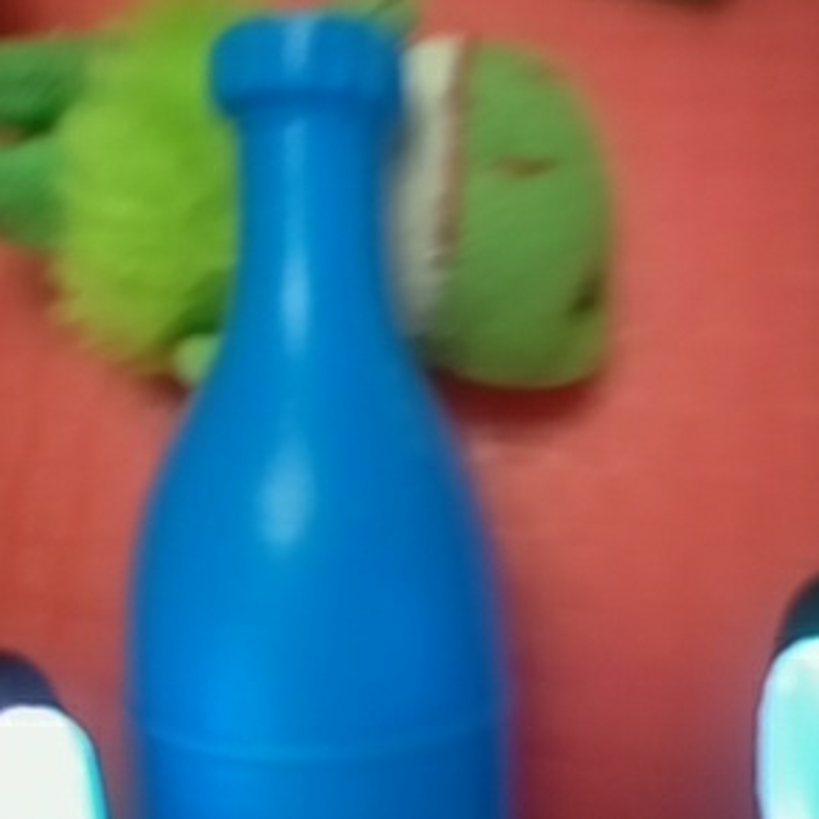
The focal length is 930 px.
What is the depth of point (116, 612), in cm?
11.0
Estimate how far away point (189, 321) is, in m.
0.09
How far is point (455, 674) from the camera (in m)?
0.07
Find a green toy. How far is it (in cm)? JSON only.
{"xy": [105, 169], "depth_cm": 8.9}
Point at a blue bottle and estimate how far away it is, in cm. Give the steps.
Pixel: (318, 618)
Edge pixels: (144, 535), (481, 525)
Span in the image = √((481 − 144)² + (535 − 525)²) = 337 px
Actual span ≈ 2.7 cm
Distance from the camera = focal length × actual span / span in the image = 930 × 2.7 / 337 = 7.5 cm
